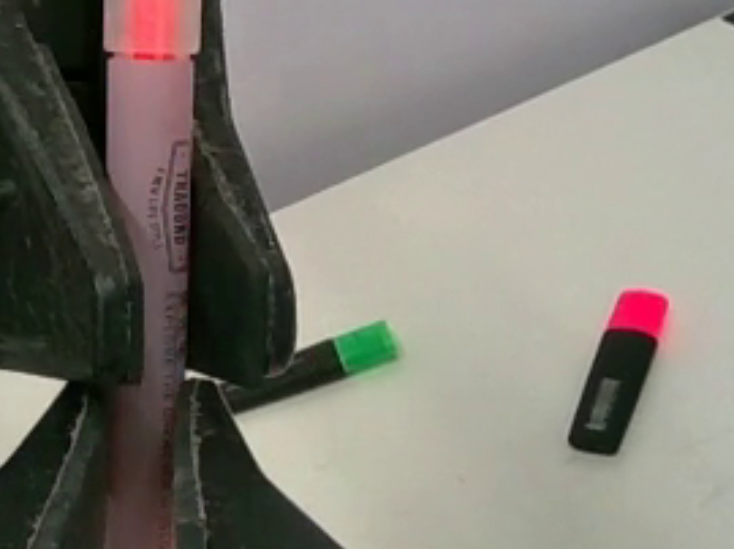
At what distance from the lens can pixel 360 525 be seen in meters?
0.529

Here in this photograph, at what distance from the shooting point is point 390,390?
60.1 centimetres

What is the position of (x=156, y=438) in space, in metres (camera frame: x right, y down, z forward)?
(-0.028, 0.022, 0.141)

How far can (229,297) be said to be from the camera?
136 mm

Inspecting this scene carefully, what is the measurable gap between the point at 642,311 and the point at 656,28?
374 mm

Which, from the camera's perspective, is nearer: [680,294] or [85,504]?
[85,504]

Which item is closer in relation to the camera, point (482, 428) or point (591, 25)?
point (482, 428)

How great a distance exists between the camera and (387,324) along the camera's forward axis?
2.124ft

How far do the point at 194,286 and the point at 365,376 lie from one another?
0.476 metres

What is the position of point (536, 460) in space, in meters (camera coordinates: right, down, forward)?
(0.081, 0.091, 0.538)

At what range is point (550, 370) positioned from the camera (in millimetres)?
586

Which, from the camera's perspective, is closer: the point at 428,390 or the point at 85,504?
the point at 85,504

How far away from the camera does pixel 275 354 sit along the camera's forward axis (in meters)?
0.133

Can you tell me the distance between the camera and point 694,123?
740 millimetres

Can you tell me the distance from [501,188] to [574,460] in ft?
0.813

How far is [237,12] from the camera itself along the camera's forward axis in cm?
73.9

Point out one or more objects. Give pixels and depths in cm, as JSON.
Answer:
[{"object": "pen", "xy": [145, 245], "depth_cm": 13.5}]

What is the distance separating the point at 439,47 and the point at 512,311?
0.265 metres
